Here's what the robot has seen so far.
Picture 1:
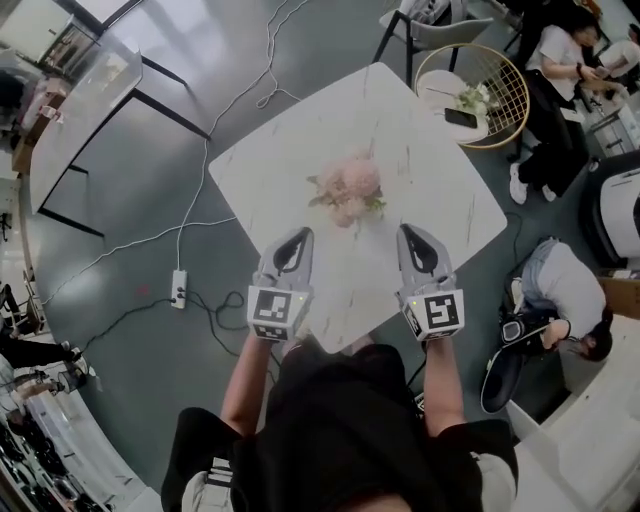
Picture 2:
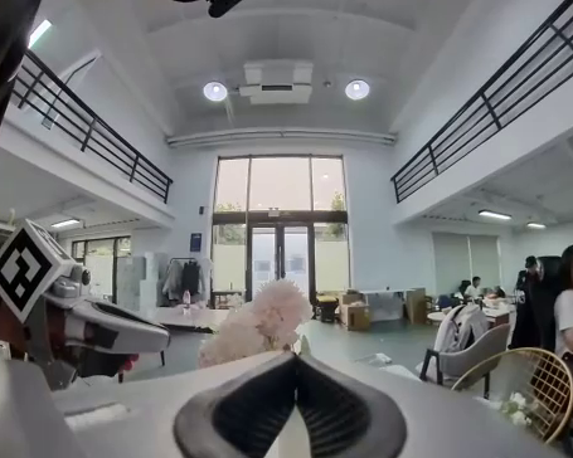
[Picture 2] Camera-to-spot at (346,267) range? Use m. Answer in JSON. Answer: {"result_m": 4.61}
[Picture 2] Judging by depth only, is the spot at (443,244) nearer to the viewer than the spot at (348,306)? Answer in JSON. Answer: {"result": false}
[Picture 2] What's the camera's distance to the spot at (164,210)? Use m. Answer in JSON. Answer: {"result_m": 4.50}
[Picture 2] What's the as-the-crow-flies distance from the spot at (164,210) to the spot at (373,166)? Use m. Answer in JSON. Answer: {"result_m": 5.62}
